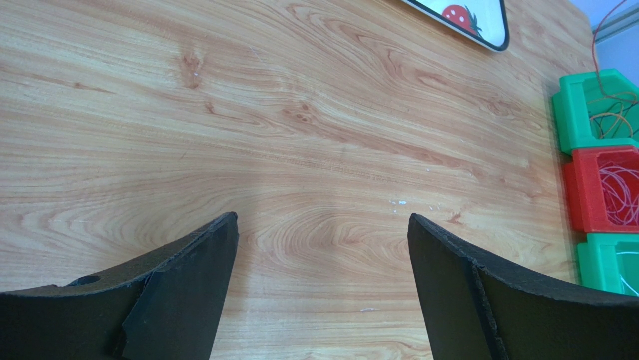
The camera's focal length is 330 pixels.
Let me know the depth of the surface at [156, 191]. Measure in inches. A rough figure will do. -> 8 in
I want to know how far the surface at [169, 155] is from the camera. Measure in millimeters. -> 210 mm
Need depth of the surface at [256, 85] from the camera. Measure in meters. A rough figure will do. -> 0.25 m
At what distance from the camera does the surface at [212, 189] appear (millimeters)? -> 219 mm
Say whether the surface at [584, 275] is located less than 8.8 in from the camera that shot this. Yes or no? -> no
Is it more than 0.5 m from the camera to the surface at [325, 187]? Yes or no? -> no
